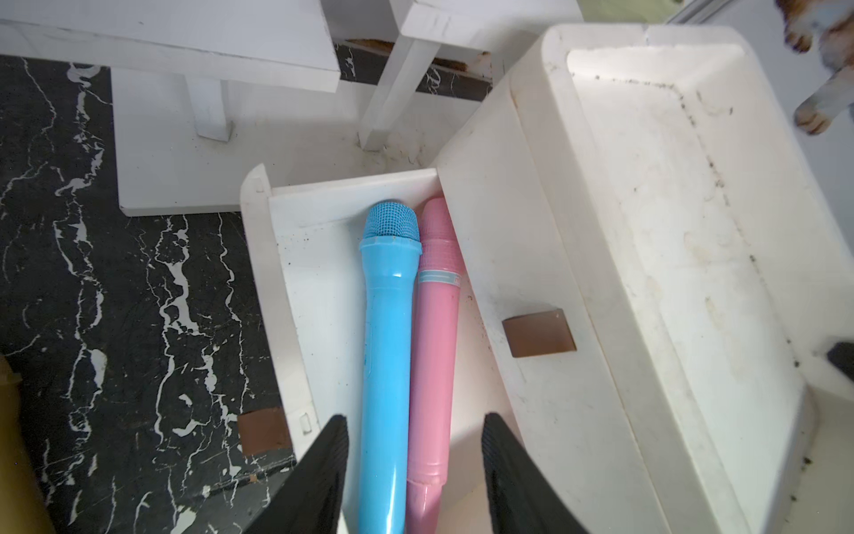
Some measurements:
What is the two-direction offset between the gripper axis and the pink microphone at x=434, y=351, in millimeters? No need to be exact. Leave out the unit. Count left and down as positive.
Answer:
-12, 72
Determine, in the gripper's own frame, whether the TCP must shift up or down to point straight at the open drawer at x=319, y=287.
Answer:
down
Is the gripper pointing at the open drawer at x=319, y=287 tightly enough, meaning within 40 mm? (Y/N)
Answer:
N
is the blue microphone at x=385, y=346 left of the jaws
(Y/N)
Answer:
Y
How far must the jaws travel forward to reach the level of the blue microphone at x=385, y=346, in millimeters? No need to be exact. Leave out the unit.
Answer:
100
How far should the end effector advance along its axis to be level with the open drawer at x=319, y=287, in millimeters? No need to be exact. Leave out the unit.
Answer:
136
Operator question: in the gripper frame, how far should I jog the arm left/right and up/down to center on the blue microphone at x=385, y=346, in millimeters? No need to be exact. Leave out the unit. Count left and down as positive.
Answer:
23, 57
